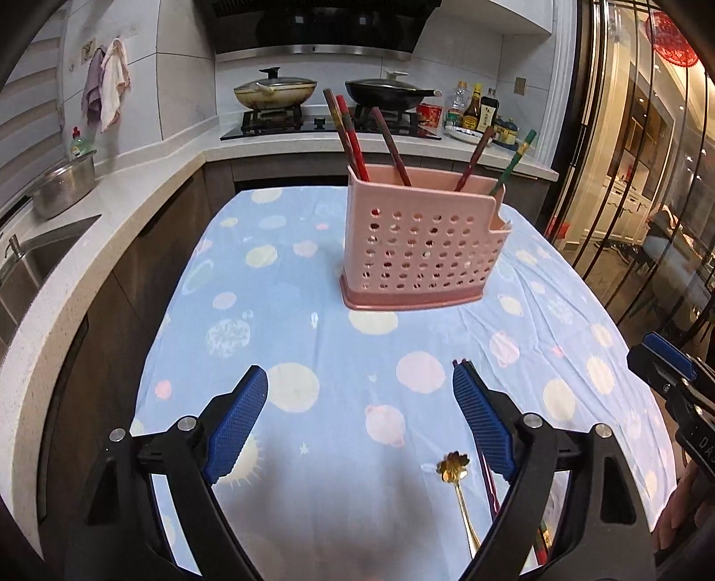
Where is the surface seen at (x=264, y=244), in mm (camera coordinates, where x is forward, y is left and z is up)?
(383, 138, 67)

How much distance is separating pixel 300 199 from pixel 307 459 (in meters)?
0.429

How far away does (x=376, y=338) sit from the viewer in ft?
0.912

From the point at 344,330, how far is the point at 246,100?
92.3 centimetres

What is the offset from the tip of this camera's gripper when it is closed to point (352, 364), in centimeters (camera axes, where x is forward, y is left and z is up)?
(12.3, 0.5, -3.5)

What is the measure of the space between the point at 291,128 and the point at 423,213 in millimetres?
785

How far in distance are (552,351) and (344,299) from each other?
27.0cm

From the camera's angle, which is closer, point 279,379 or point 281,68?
point 279,379

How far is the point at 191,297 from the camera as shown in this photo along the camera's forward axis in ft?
0.961

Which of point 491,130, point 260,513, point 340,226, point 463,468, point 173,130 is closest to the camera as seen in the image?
point 260,513

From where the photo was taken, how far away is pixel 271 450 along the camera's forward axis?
184 mm

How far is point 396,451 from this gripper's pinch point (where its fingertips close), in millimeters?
119

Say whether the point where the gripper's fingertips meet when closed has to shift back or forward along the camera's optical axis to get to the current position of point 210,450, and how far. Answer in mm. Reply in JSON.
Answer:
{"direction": "back", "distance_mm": 68}

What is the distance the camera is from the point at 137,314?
1.249 feet

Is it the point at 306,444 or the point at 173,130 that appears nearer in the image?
the point at 306,444

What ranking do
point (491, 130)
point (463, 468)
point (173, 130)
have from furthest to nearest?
point (173, 130) > point (491, 130) > point (463, 468)

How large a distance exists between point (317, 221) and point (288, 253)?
0.315 feet

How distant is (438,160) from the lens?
79.8 cm

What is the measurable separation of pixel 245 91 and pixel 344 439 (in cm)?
102.5

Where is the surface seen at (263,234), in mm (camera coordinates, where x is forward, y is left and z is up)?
(400, 146, 85)

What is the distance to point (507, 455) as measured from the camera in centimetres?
6.2

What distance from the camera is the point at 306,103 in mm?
1064

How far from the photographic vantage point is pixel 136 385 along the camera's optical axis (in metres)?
0.344

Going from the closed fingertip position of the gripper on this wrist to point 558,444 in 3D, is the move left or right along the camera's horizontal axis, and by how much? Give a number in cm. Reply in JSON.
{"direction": "right", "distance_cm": 6.0}

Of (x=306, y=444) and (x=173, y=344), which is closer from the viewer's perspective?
(x=306, y=444)

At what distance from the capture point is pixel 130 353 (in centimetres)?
34.3

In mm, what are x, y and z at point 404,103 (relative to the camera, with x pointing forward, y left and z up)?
(842, -170, 696)
